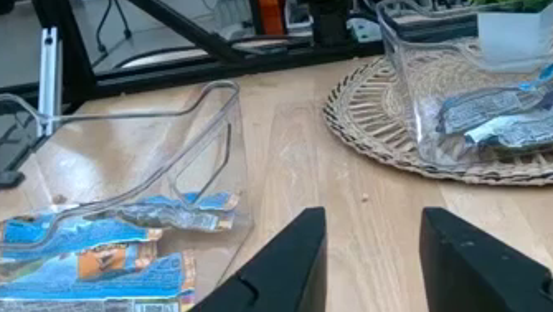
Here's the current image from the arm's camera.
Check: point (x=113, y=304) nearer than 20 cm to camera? No
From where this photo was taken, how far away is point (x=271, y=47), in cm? 82.6
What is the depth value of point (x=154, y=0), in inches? 29.5
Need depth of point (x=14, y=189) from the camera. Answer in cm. 57.5
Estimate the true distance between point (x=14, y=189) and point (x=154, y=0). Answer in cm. 32.0
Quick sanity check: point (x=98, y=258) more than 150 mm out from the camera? Yes
